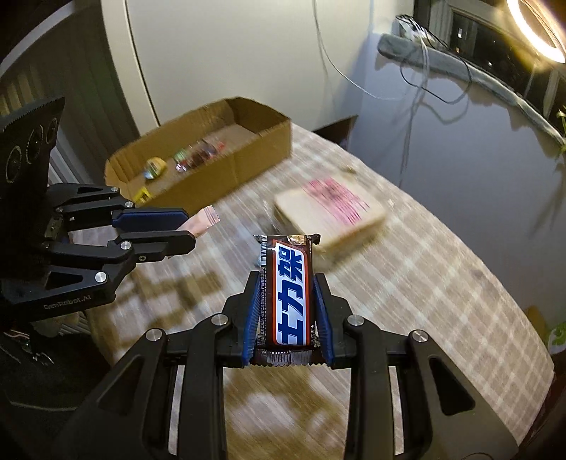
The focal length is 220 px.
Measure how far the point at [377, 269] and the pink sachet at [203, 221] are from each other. 6.7 in
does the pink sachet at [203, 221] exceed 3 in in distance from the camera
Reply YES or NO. YES
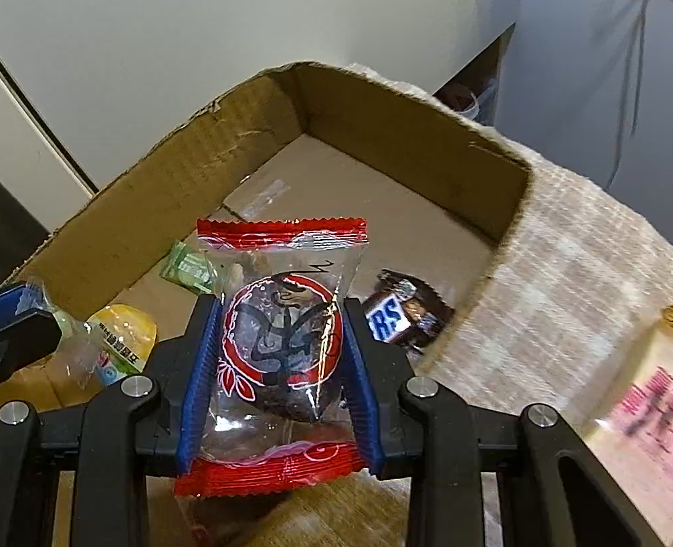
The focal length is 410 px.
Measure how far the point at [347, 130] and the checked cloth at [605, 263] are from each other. 6.9 in
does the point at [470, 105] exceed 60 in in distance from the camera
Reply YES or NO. NO
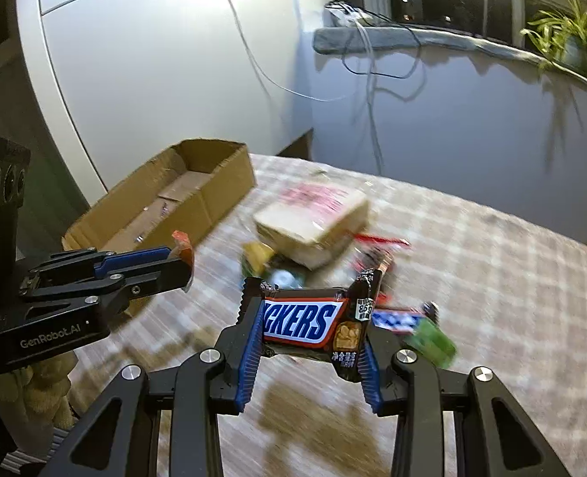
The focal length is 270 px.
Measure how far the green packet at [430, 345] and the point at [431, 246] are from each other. 4.5 in
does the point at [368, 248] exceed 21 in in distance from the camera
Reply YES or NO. NO
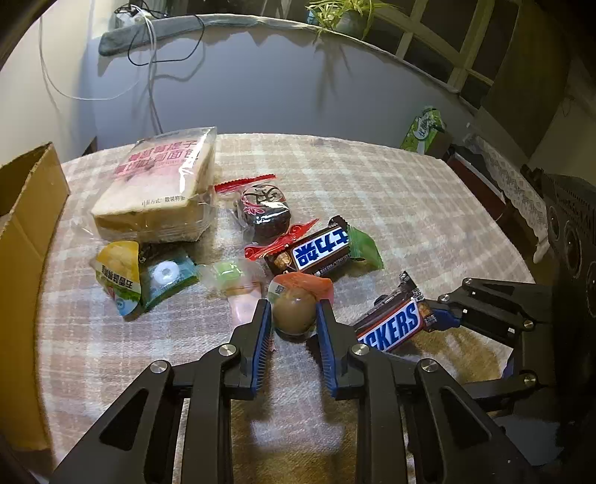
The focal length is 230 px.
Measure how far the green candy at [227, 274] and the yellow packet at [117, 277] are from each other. 2.7 in
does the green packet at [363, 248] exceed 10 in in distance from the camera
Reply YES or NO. NO
